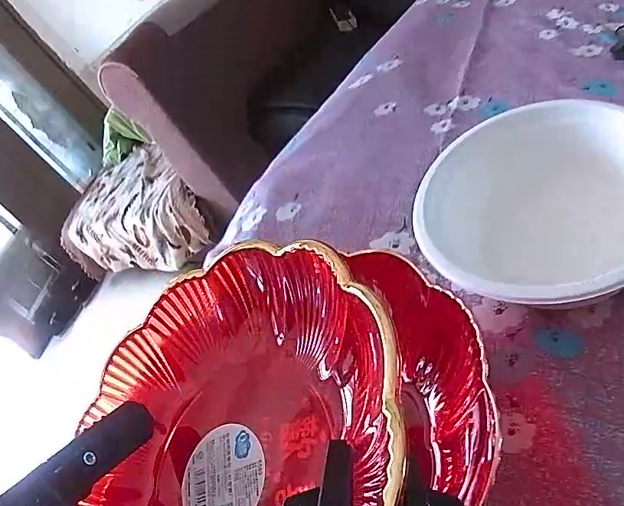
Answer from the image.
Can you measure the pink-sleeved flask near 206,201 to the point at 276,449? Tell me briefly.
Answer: I can't see the pink-sleeved flask here.
Determine whether the shallow bowl near 557,200 or the point at 606,418 is closer to the camera. Tell me briefly.
Answer: The point at 606,418 is the nearer one.
